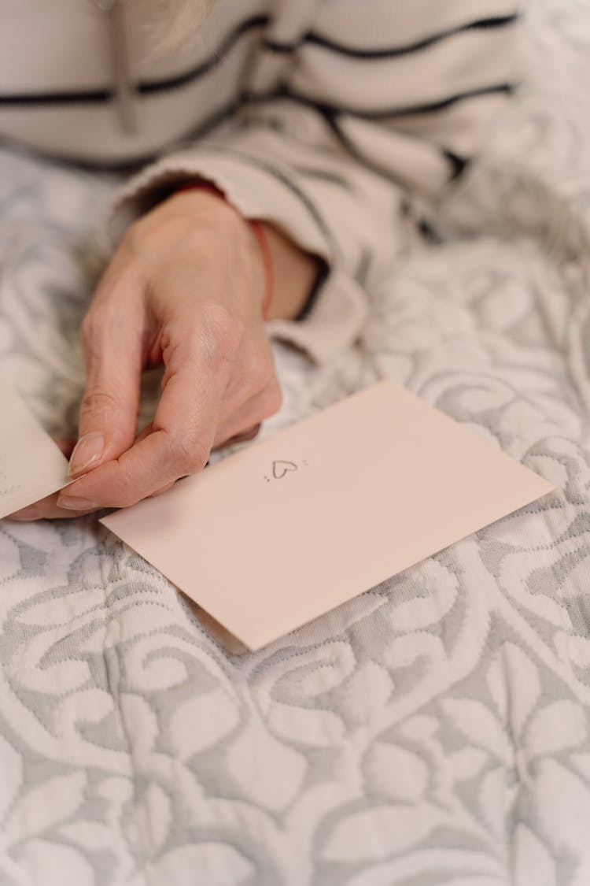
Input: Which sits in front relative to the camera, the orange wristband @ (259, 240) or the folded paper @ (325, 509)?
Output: The folded paper.
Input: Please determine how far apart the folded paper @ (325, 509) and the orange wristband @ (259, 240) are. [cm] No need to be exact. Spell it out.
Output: Sixteen centimetres.
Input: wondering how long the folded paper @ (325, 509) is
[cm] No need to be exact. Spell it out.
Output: Thirteen centimetres.
